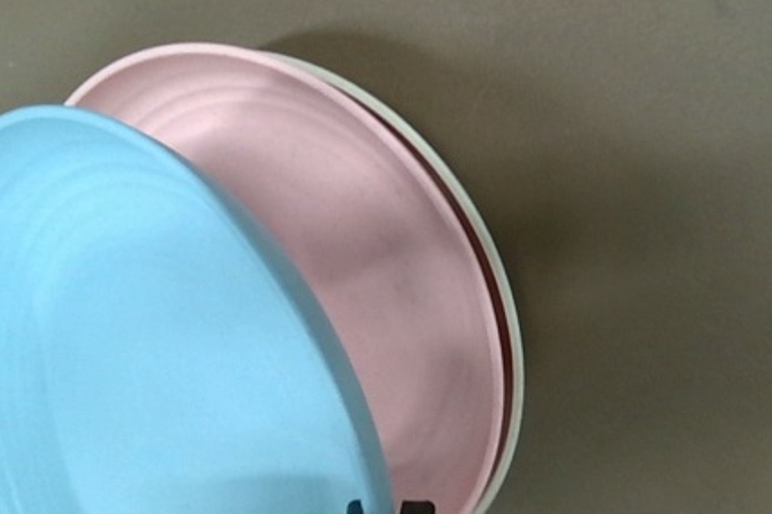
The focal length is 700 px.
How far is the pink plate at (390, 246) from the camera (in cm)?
22.4
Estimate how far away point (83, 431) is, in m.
0.224
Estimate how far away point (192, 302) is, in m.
0.191
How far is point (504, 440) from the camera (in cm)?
22.1
